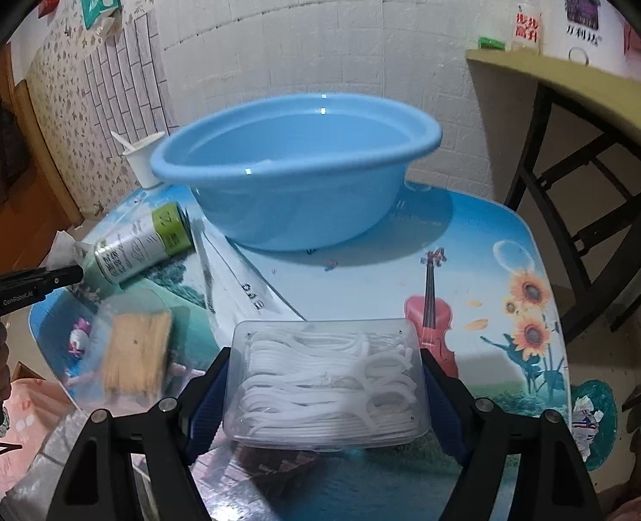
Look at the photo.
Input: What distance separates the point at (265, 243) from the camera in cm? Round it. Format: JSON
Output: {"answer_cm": 20}
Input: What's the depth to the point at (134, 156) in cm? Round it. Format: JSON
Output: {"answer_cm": 28}
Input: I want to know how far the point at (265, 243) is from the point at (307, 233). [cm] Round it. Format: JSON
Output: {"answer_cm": 4}
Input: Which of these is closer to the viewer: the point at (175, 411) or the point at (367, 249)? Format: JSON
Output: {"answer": "point at (175, 411)"}
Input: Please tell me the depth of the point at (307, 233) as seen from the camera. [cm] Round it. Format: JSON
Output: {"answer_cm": 19}
